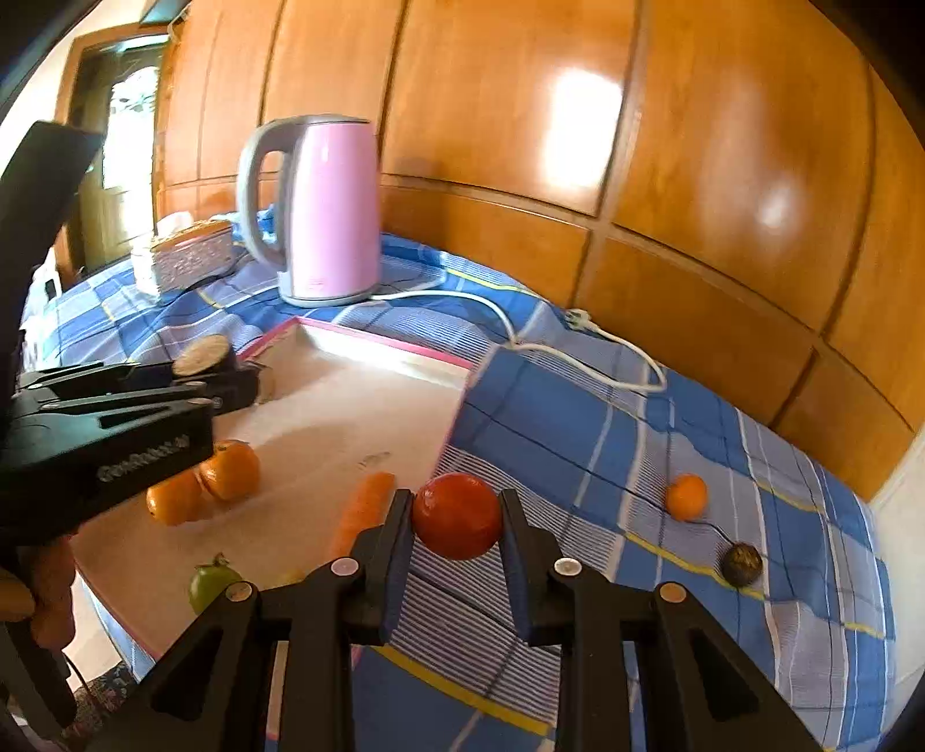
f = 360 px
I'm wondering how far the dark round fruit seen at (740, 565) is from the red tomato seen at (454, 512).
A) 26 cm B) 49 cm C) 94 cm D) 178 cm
A) 26 cm
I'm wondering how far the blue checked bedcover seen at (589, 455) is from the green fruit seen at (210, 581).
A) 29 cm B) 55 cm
A) 29 cm
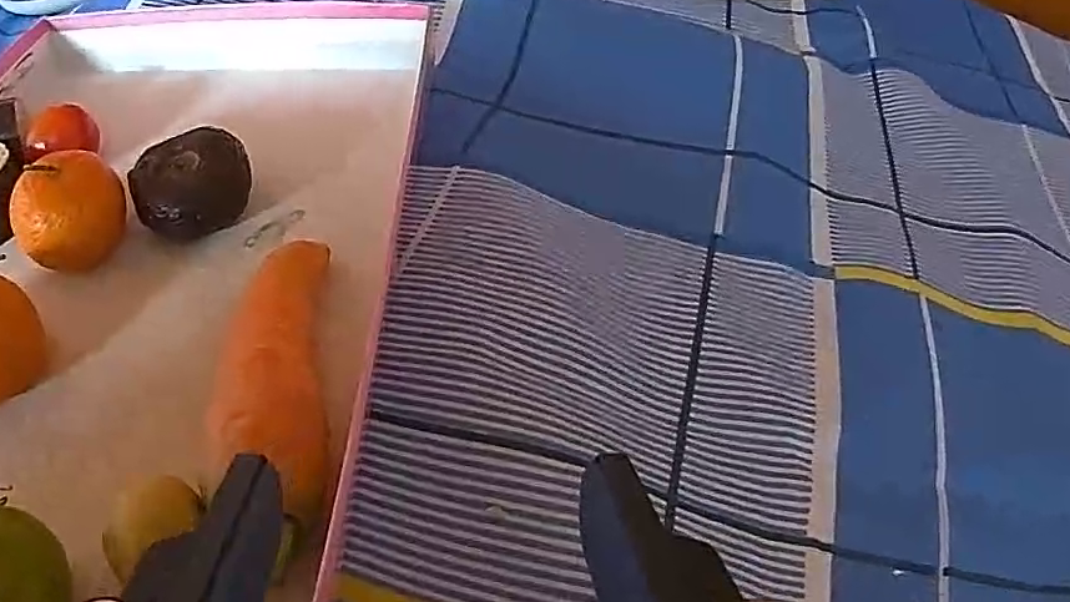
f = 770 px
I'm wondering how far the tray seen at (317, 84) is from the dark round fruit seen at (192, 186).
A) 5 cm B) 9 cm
B) 9 cm
